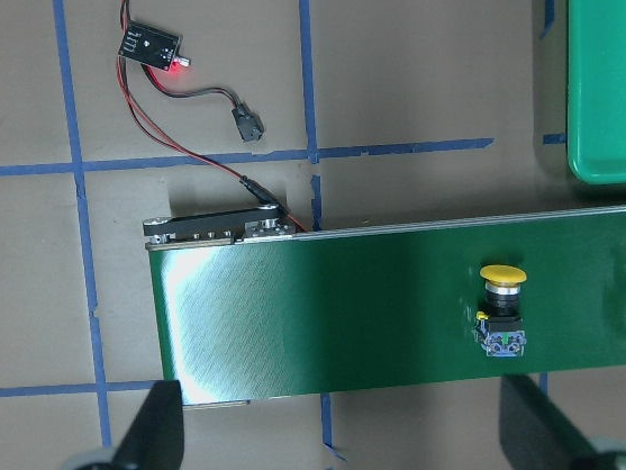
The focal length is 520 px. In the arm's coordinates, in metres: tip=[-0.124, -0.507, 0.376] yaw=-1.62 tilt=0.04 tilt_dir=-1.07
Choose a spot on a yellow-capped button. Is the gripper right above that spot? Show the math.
Yellow-capped button: at (499, 273)
Where the gripper would land: (302, 230)
Gap right in the image ≈ 0.177 m
Gap up in the image ≈ -0.039 m
Image right, in the arm's axes = (cos(yaw), sin(yaw)) = (cos(-1.62), sin(-1.62)) = (-0.049, -0.999)
Image up, in the arm's axes = (-sin(yaw), cos(yaw)) = (0.999, -0.049)
Move = gap right × image right + gap up × image up = 0.177 × (-0.049, -0.999) + (-0.039) × (0.999, -0.049) = (-0.048, -0.175) m
Goal = tip + move = (-0.124, -0.507) + (-0.048, -0.175) = (-0.172, -0.682) m
Length of the move = √((-0.048)² + (-0.175)²) = 0.181 m
Lined up (within 0.02 m)? 0.181 ≥ 0.02, so no
